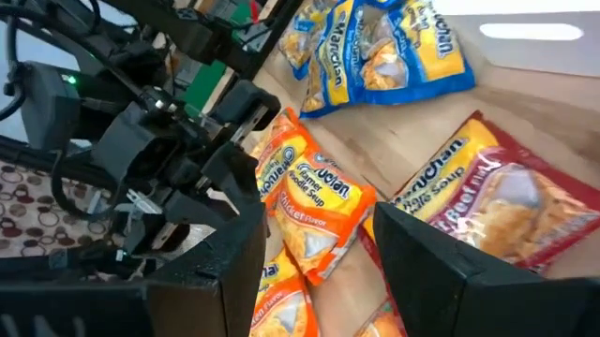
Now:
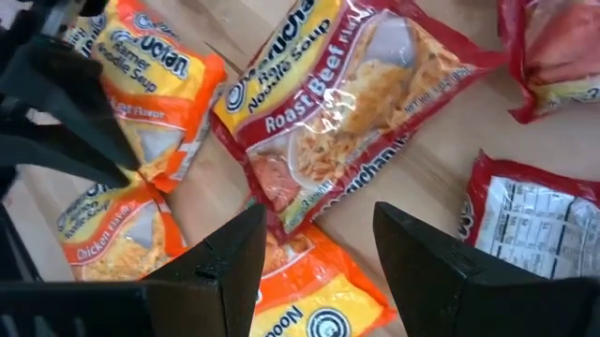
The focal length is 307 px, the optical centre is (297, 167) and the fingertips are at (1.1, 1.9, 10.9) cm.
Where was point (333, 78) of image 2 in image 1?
[466, 210]
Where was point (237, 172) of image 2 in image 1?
[376, 278]
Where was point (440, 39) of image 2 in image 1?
[566, 188]
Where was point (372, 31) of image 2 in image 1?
[500, 178]
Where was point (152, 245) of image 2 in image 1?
[293, 331]
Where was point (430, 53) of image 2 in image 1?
[554, 199]
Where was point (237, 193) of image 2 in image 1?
[372, 296]
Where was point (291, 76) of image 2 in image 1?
[430, 205]
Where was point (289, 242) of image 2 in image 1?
out of view
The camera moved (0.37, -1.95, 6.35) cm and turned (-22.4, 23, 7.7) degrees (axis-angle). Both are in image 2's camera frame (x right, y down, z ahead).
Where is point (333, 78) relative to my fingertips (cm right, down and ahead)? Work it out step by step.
Match in image 1: (466, 210)
Lens distortion: small
With the camera's turn undone = (466, 210) rotated by (22.4, -23, -7.7) degrees = (326, 76)
Disparity in x = 326 − 333 = -7 px, too small to triangulate
Estimated depth ≈ 15.5 cm
Right of the camera = (x − centre x) × depth ÷ focal length = (333 − 297) × 15.5 ÷ 307 = 1.8 cm
Down from the camera = (y − centre y) × depth ÷ focal length = (78 − 167) × 15.5 ÷ 307 = -4.5 cm
Offset = (right, down, depth) − fingertips = (1.8, -4.5, 15.5) − (1.1, 1.9, 10.9) = (0.7, -6.4, 4.6) cm
Between the fingers? no
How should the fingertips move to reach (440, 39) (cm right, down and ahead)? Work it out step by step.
Match in image 1: (566, 188)
Lens distortion: small
With the camera's turn undone = (566, 188) rotated by (22.4, -23, -7.7) degrees = (400, 48)
Disparity in x = 400 − 440 = -40 px
Pixels from centre = 400 − 297 = 103 px
Depth = (focal length × move right − pixels from centre × move ahead) ÷ disparity = (307 × 0.37 − 103 × 6.35) ÷ (-40) = (113.59 − 654.05) ÷ (-40) = -540.46 ÷ (-40) = 13.5 cm
Right of the camera = (x − centre x) × depth ÷ focal length = (440 − 297) × 13.5 ÷ 307 = 6.3 cm
Down from the camera = (y − centre y) × depth ÷ focal length = (39 − 167) × 13.5 ÷ 307 = -5.6 cm
Offset = (right, down, depth) − fingertips = (6.3, -5.6, 13.5) − (1.1, 1.9, 10.9) = (5.2, -7.5, 2.6) cm
Between the fingers? no
